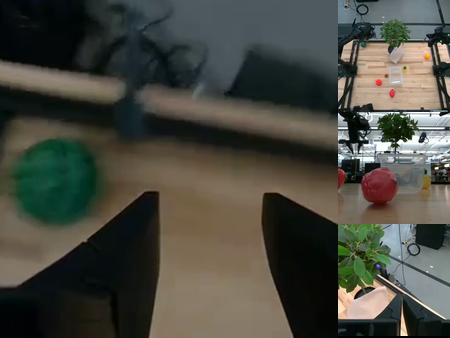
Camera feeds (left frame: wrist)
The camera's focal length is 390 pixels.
how wide the green ball at (57, 177) is (centimetres)? Tell me briefly.
5.4cm or so.
